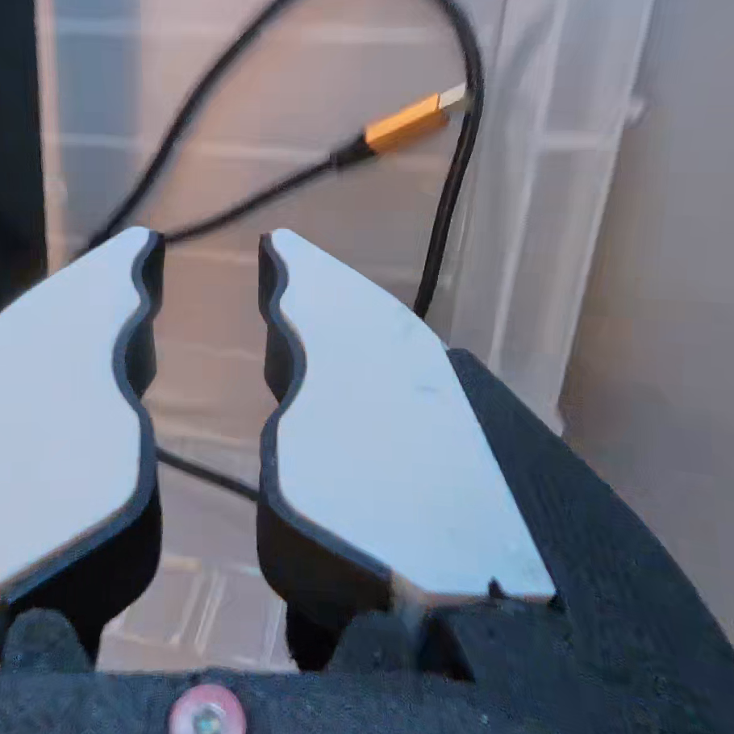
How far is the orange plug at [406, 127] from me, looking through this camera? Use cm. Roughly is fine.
Roughly 18 centimetres.

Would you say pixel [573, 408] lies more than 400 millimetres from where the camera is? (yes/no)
No.

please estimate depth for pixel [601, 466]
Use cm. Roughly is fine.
Roughly 23 centimetres.

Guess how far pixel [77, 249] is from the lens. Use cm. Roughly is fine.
I'd say 20 centimetres.

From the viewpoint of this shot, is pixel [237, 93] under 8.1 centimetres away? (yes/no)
No.

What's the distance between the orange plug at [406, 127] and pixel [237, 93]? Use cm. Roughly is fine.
Around 5 centimetres.

